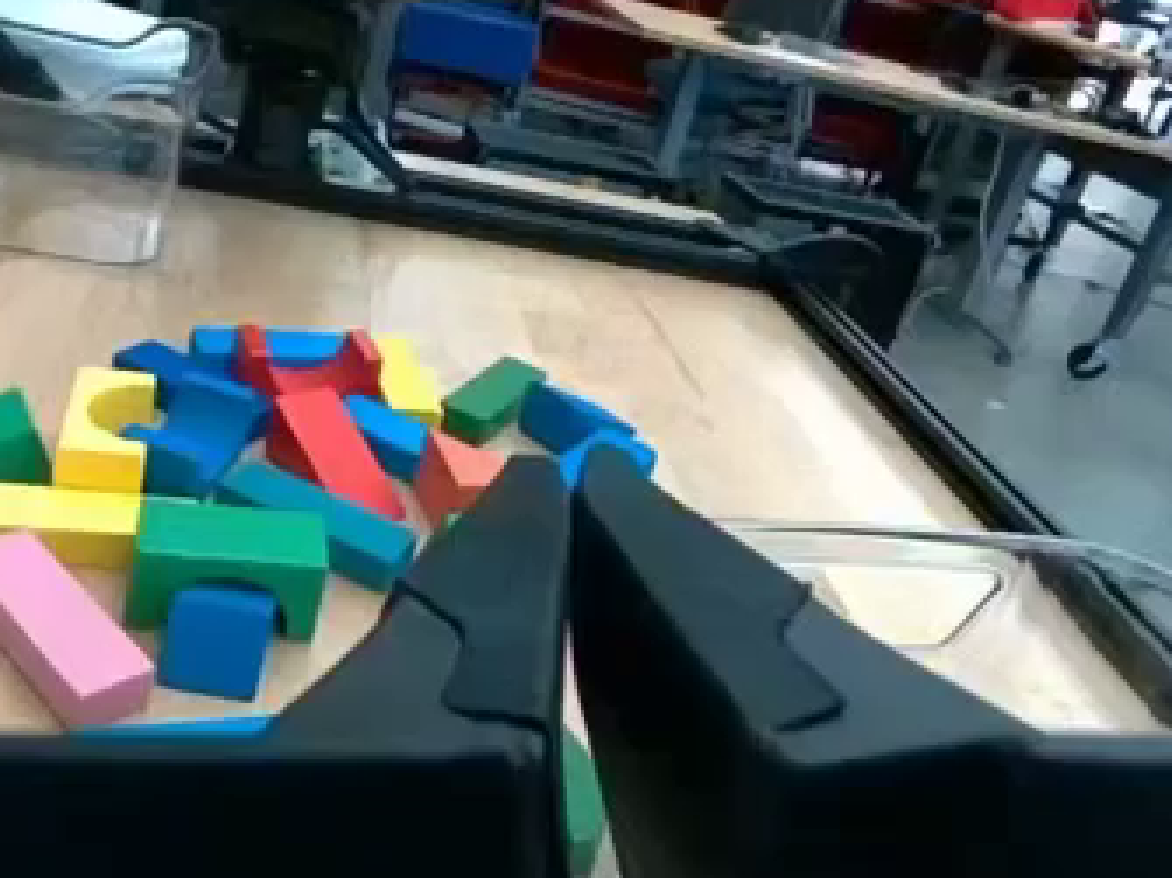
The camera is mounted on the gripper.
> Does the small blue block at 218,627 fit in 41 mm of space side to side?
yep
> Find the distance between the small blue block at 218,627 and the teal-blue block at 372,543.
Around 7.9 cm.
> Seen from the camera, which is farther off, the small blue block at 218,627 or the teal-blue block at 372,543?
The farther one is the teal-blue block.
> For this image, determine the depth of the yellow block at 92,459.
That's 38.2 cm.
